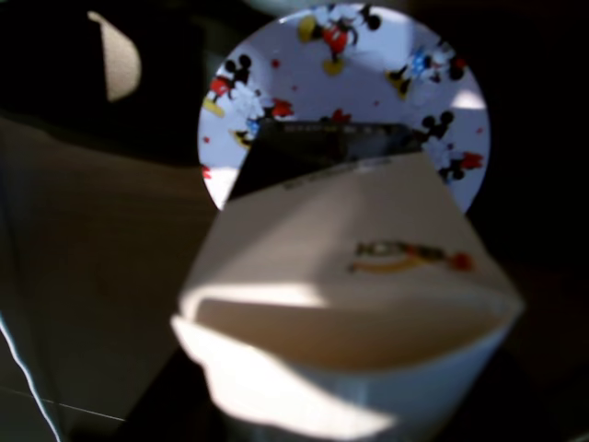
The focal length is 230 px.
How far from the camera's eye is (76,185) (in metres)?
0.147

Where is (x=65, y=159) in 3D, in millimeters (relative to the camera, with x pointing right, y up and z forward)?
(-139, 38, 140)

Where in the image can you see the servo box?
(359, 305)

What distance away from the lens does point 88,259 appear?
0.170m

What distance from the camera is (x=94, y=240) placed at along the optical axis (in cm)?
16.4

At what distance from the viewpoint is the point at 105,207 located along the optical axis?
155mm

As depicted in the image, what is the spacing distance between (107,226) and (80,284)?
2.42 inches

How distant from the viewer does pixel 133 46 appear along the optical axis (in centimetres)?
11.9

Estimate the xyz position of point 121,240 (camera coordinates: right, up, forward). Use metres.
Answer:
(-0.121, -0.015, 0.165)

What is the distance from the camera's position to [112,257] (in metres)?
0.170

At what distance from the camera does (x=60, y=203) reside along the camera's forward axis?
5.94 inches

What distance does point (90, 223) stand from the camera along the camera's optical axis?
158 millimetres
